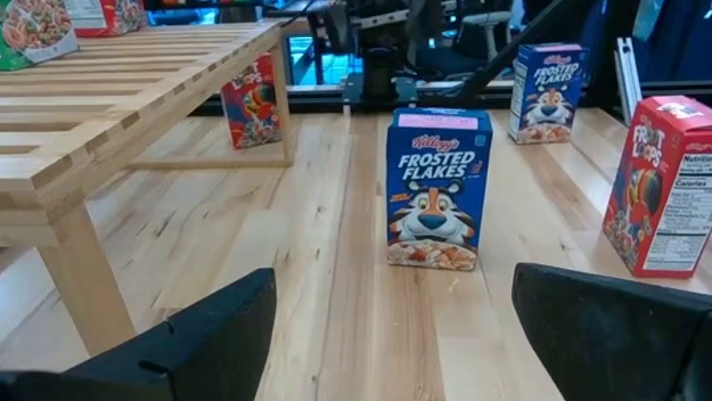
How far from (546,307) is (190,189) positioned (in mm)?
497

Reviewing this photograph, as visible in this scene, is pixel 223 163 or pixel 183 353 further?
pixel 223 163

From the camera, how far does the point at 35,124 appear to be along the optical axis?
0.193m

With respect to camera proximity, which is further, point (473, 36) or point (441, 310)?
point (473, 36)

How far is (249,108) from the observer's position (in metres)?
0.605

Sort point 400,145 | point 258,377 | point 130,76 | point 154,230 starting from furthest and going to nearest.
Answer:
1. point 154,230
2. point 400,145
3. point 130,76
4. point 258,377

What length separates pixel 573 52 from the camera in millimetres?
556

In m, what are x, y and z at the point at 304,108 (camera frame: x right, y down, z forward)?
(-0.089, -0.160, 0.754)

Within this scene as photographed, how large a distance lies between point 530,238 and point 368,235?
15.4cm

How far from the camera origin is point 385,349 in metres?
0.294

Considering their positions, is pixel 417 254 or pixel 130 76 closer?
pixel 130 76

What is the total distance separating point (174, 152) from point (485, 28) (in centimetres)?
157.9

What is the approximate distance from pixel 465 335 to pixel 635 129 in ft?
0.726

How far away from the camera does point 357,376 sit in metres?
0.276

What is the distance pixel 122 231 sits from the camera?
441 mm

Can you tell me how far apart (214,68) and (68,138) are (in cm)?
14.3

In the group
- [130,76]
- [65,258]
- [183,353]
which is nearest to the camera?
[183,353]

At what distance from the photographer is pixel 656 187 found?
324 mm

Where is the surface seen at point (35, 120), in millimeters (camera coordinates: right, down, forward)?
(-150, -37, 198)

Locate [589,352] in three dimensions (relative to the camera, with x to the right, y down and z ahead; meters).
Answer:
(0.041, 0.027, 0.076)

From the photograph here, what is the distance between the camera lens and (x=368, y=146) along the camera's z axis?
61.9 centimetres

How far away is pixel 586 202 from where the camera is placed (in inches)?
18.22
